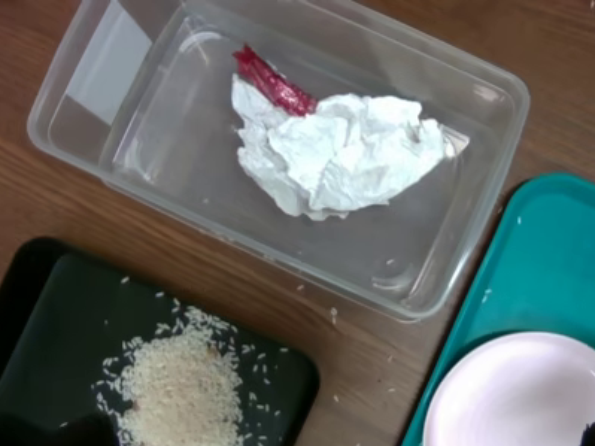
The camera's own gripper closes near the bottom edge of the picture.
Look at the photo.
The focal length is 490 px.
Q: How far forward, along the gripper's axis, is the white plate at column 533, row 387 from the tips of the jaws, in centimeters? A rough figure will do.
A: 26 cm
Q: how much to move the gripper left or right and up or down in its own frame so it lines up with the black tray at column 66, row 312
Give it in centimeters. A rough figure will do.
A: 25 cm left, 15 cm down
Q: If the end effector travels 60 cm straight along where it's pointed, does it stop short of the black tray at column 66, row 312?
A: nope
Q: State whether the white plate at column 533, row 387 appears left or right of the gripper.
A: right
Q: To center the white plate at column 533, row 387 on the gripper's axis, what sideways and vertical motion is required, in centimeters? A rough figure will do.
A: 16 cm right, 20 cm down
